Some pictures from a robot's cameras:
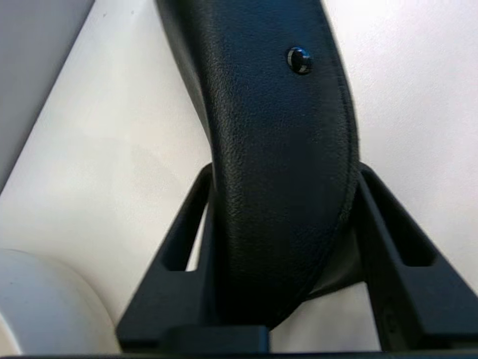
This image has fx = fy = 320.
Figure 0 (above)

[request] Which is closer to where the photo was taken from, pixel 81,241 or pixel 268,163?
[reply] Pixel 268,163
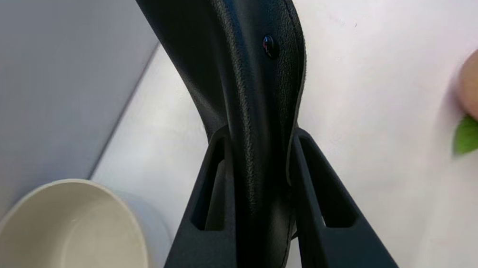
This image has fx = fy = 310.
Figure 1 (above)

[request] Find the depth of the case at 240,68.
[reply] About 94 mm
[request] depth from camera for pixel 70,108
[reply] About 221 mm
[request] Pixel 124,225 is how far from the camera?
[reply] About 240 mm
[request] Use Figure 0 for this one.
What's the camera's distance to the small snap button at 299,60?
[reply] About 89 mm
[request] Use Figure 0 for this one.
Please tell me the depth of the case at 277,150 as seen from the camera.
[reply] About 89 mm
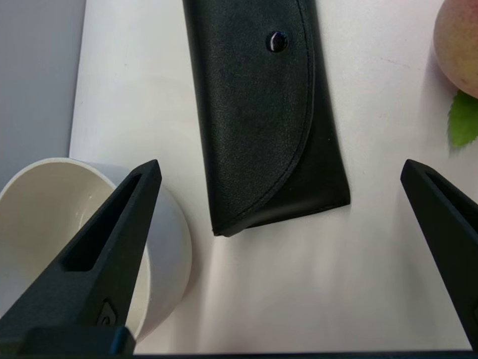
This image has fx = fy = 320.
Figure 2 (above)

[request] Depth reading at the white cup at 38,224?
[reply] About 227 mm
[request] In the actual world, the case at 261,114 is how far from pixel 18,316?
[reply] About 118 mm
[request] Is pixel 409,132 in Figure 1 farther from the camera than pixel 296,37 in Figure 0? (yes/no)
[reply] Yes
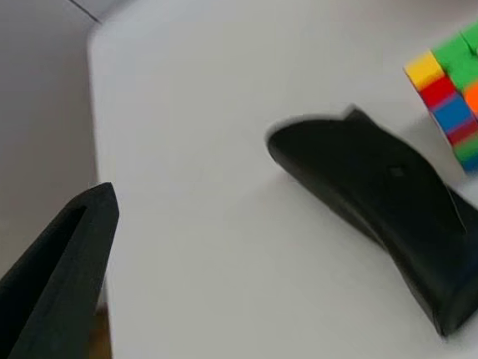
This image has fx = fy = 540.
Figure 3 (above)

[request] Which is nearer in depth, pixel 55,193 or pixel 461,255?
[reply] Pixel 461,255
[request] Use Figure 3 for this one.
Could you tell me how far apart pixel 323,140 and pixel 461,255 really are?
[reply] About 118 mm
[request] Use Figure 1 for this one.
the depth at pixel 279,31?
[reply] About 101 mm
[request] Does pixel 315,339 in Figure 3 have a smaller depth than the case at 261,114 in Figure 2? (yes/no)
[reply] No
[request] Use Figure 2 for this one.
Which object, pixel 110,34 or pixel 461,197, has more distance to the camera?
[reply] Pixel 110,34
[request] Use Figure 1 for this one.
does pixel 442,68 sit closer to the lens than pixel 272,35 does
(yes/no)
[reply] No
